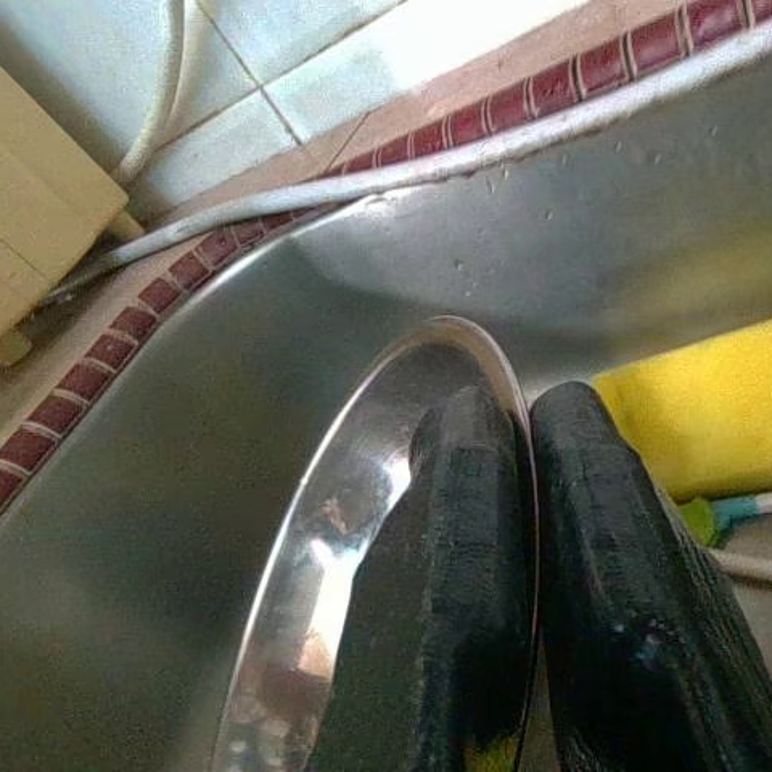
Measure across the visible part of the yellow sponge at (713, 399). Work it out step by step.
Real size ~ 6.3 cm
Edge pixels: (696, 344), (742, 493)
Size in the image = sqrt((742 - 696)**2 + (493 - 344)**2) = 156 px
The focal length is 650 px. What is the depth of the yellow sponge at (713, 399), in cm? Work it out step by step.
Depth = focal length * real size / size in the image = 650 * 6.3 / 156 = 26.2 cm
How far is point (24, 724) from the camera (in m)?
0.24
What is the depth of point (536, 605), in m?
0.07
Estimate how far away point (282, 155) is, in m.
0.37
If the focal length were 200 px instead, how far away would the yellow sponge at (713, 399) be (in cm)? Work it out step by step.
Depth = focal length * real size / size in the image = 200 * 6.3 / 156 = 8.1 cm
